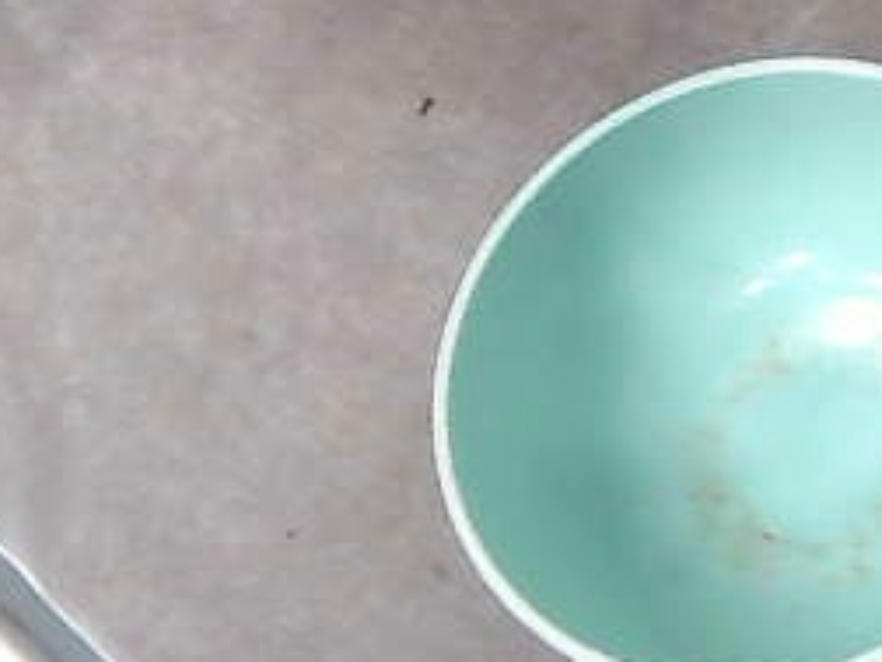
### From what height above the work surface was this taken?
Around 30.1 centimeters.

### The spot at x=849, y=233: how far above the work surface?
Around 2.2 centimeters.

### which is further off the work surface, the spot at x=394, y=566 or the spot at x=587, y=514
The spot at x=587, y=514.

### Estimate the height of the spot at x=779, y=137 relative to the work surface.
Around 4.6 centimeters.

